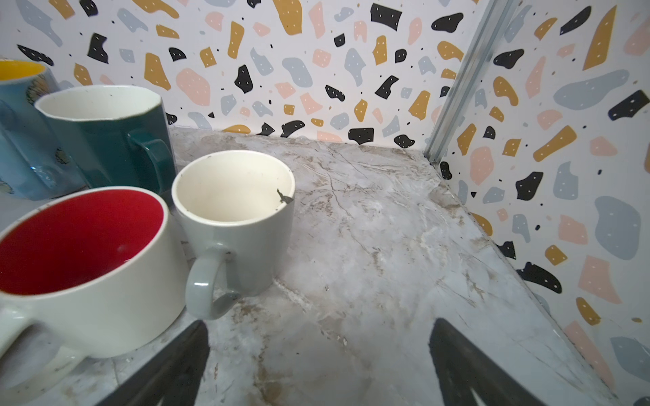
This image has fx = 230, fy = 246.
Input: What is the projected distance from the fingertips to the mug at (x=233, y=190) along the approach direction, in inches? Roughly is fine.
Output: 5 inches
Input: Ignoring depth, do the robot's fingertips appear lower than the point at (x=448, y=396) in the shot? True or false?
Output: False
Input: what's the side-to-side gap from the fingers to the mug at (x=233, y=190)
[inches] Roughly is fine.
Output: Left 3 inches
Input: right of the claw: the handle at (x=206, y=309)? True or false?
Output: False
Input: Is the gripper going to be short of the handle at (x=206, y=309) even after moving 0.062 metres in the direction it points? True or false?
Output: False
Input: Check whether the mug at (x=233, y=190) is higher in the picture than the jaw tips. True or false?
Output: True
